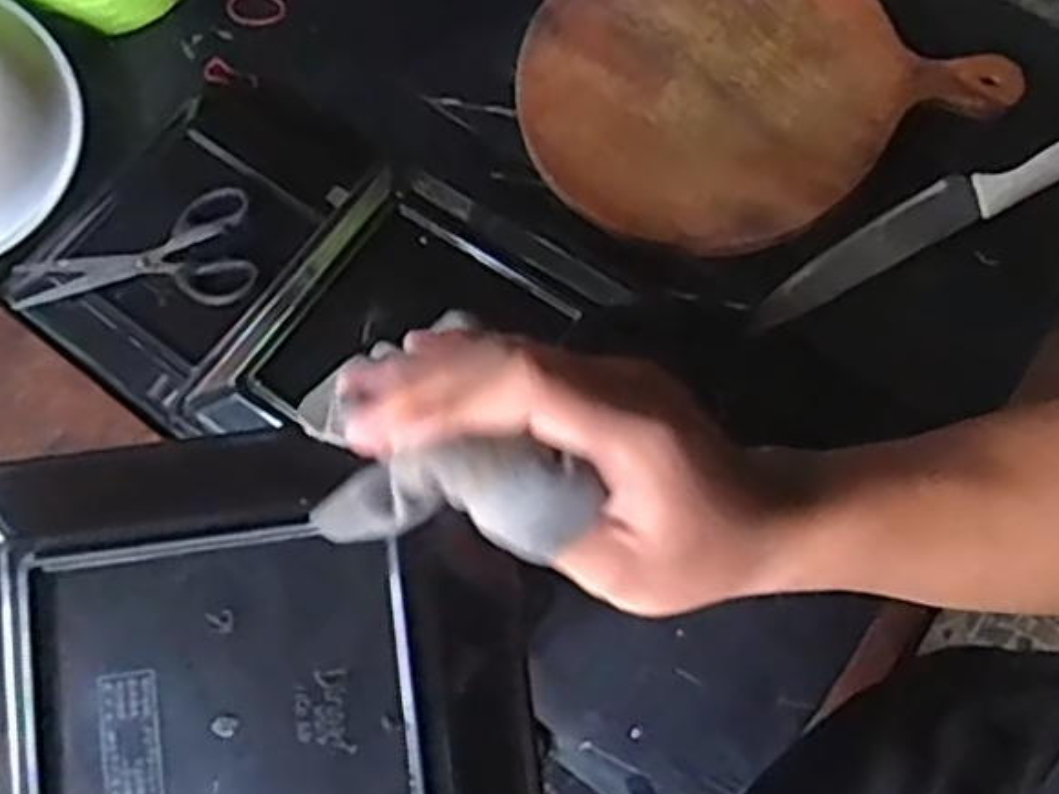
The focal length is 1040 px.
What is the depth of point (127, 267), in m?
0.645
